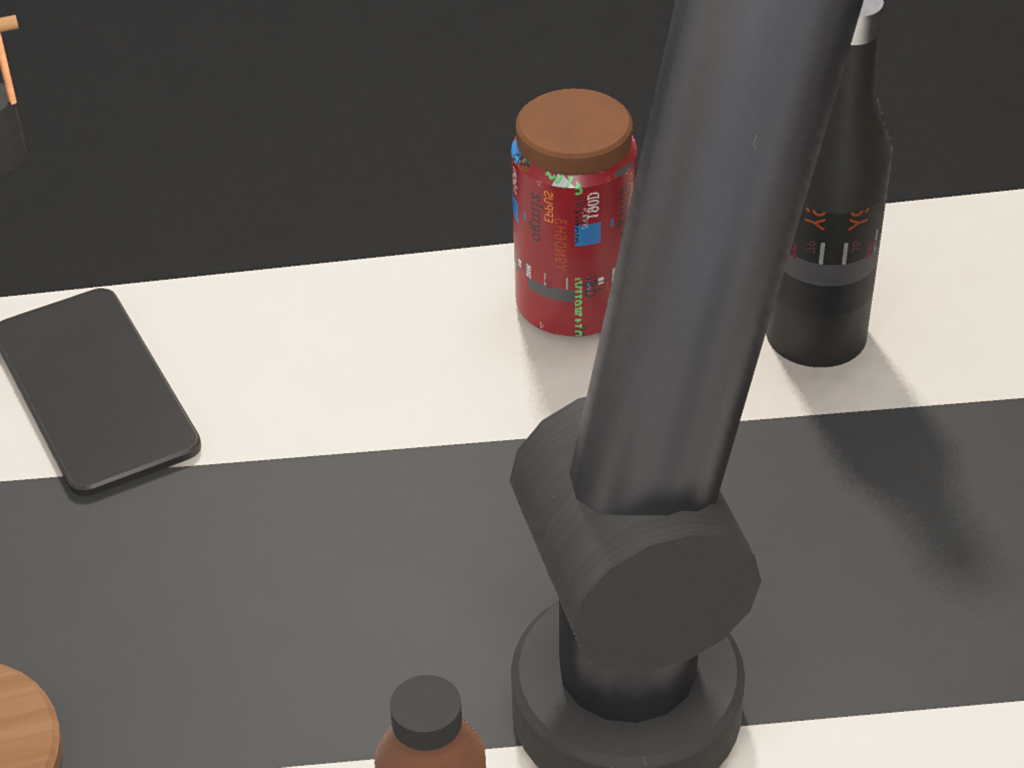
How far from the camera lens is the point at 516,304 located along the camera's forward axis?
3.942 feet

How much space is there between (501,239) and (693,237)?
1830mm

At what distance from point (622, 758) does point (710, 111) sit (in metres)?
0.343

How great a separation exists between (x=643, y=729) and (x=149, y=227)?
1794 millimetres

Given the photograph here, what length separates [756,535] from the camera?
107.1 cm

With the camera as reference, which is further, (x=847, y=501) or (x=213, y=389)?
(x=213, y=389)

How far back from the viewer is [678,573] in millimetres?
851

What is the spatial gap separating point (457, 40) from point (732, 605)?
2.126 m

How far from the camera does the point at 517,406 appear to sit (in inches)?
45.17

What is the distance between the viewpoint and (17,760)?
0.957 m

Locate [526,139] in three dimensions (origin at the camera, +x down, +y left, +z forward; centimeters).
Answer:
(-13.6, -0.8, 110.6)

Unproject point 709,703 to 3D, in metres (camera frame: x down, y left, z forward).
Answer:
(0.152, -0.094, 0.947)

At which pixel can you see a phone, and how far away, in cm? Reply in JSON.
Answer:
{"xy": [96, 392], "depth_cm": 115.1}

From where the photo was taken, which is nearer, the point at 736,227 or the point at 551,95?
the point at 736,227

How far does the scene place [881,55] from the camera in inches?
112.56

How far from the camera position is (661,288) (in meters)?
0.773

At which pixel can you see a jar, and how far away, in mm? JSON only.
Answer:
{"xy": [570, 207], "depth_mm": 1114}

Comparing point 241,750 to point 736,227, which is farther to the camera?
point 241,750

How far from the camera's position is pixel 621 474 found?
835mm
